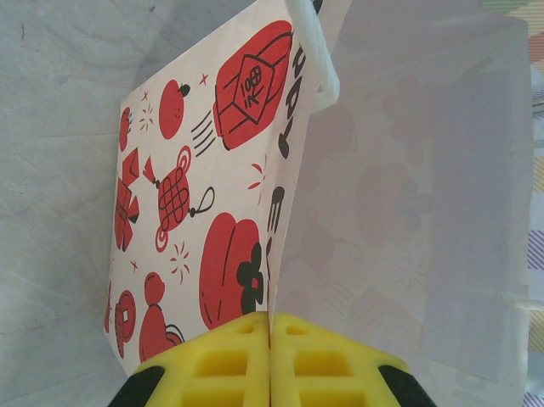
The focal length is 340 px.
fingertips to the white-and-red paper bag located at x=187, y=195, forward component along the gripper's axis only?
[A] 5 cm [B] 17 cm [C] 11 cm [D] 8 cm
D

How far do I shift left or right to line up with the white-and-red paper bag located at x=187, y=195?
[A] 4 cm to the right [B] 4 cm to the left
B

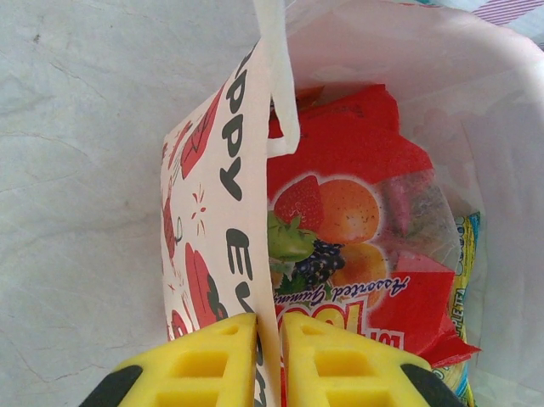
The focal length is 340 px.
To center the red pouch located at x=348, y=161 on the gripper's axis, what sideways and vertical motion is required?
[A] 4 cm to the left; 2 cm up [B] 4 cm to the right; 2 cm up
B

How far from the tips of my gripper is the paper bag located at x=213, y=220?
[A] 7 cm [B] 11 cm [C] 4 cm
C

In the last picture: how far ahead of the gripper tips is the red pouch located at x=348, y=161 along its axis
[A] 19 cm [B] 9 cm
B

